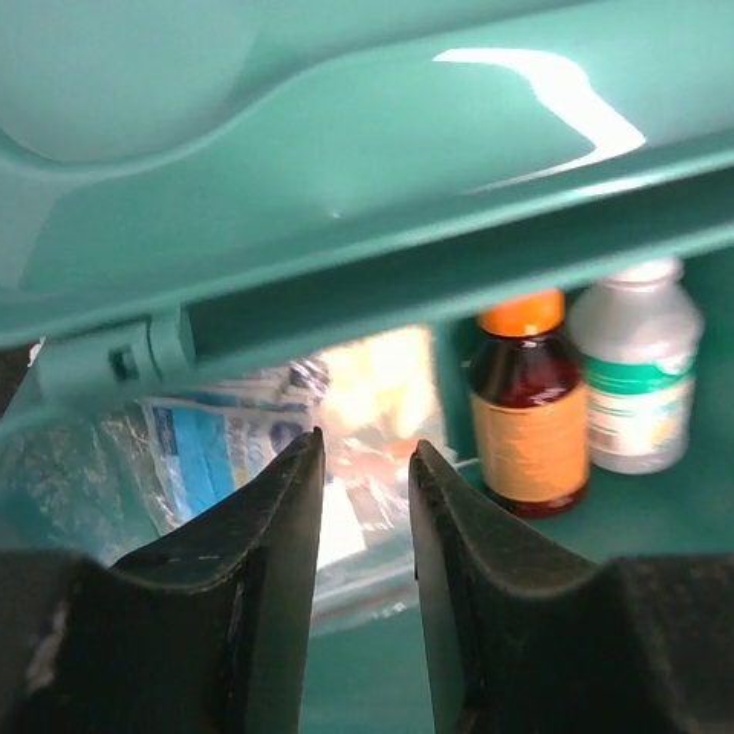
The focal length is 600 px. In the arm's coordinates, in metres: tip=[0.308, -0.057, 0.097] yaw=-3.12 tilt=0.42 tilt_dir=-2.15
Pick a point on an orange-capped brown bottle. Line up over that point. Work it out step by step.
Orange-capped brown bottle: at (523, 375)
Where the gripper would land: (331, 363)
Error right in the picture ≈ 0.068 m
Error up in the picture ≈ -0.014 m
Picture right, in the arm's axes = (cos(yaw), sin(yaw)) = (cos(-3.12), sin(-3.12)) = (-1.000, -0.022)
Picture up, in the arm's axes = (-sin(yaw), cos(yaw)) = (0.022, -1.000)
Move = error right × picture right + error up × picture up = 0.068 × (-1.000, -0.022) + (-0.014) × (0.022, -1.000) = (-0.068, 0.013) m
Target = tip + move = (0.308, -0.057) + (-0.068, 0.013) = (0.240, -0.044) m
Length of the move = √((-0.068)² + 0.013²) = 0.069 m
Already lined up (within 0.02 m)? 0.069 ≥ 0.02, so no
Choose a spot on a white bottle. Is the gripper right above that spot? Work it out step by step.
White bottle: at (635, 324)
Where the gripper would land: (331, 363)
Error right in the picture ≈ 0.111 m
Error up in the picture ≈ -0.001 m
Picture right, in the arm's axes = (cos(yaw), sin(yaw)) = (cos(-3.12), sin(-3.12)) = (-1.000, -0.022)
Picture up, in the arm's axes = (-sin(yaw), cos(yaw)) = (0.022, -1.000)
Move = error right × picture right + error up × picture up = 0.111 × (-1.000, -0.022) + (-0.001) × (0.022, -1.000) = (-0.111, -0.001) m
Target = tip + move = (0.308, -0.057) + (-0.111, -0.001) = (0.197, -0.058) m
Length of the move = √((-0.111)² + (-0.001)²) = 0.111 m
Lined up (within 0.02 m)? 0.111 ≥ 0.02, so no
